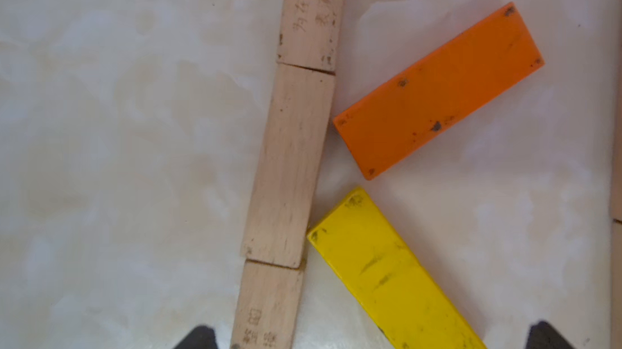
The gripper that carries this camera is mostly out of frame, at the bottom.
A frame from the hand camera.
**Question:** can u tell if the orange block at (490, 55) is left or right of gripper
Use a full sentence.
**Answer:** To reach the orange block at (490, 55), the hand has to go right.

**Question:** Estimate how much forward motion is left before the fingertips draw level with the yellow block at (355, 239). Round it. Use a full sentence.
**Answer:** The yellow block at (355, 239) lies ahead of the gripper tips, along the gripper axis, by 6 cm.

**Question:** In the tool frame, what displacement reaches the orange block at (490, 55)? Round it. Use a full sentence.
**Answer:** Shift 5 cm to the right, 4 cm up and 9 cm forward.

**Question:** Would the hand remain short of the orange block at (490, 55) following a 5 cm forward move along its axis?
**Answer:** yep

